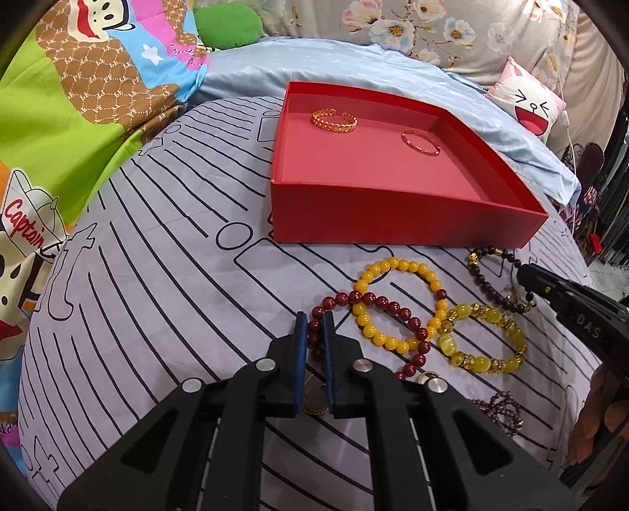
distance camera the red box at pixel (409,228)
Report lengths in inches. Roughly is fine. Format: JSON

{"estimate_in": 6}

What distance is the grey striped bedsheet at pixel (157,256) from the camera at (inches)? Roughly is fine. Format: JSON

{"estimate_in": 6}

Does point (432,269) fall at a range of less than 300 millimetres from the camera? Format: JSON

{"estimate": true}

